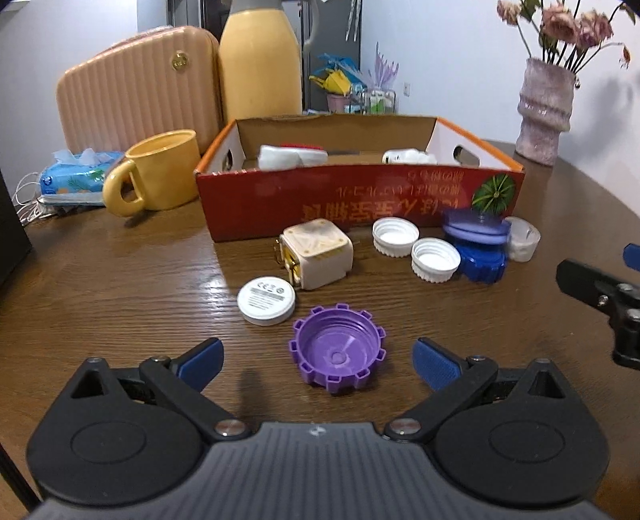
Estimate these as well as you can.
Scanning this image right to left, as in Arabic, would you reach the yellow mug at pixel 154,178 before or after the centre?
after

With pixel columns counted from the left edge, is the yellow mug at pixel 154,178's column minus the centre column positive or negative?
negative

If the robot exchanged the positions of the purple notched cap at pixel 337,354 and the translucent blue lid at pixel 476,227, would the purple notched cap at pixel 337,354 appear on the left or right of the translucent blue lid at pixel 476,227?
right

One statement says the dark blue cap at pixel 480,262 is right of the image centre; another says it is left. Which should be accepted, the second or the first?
the first

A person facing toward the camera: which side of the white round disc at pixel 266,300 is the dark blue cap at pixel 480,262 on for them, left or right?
left

